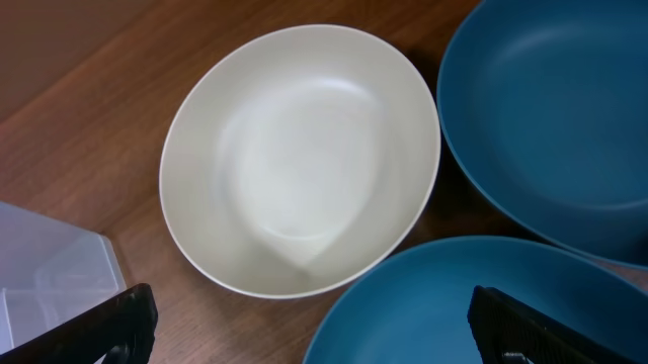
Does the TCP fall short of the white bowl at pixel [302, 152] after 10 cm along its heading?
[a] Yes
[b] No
a

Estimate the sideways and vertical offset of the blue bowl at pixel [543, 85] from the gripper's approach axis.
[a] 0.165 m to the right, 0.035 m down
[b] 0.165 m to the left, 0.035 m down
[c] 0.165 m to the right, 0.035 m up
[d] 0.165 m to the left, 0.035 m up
c

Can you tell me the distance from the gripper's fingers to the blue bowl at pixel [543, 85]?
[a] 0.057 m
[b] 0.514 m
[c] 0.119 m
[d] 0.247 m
d

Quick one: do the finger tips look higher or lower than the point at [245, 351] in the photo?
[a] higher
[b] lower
a

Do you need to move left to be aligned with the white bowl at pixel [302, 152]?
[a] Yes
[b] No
a

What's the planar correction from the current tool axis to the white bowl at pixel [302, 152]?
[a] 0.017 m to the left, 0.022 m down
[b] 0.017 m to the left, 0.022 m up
a

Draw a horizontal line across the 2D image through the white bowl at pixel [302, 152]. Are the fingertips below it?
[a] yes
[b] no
a

